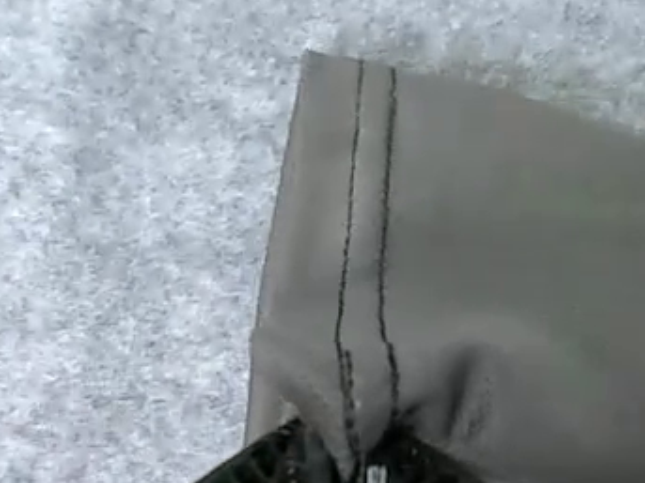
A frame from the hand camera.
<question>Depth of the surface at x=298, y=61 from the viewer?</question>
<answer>Roughly 182 millimetres.</answer>
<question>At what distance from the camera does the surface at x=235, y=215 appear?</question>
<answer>Maybe 187 millimetres.</answer>
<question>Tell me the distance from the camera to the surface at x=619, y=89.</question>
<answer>About 180 millimetres from the camera.</answer>
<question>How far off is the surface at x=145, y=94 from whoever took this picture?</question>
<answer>It's about 184 millimetres away.</answer>
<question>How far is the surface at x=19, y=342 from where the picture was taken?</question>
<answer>Looks like 193 millimetres.</answer>
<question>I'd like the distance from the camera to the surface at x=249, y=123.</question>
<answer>Maybe 184 millimetres.</answer>
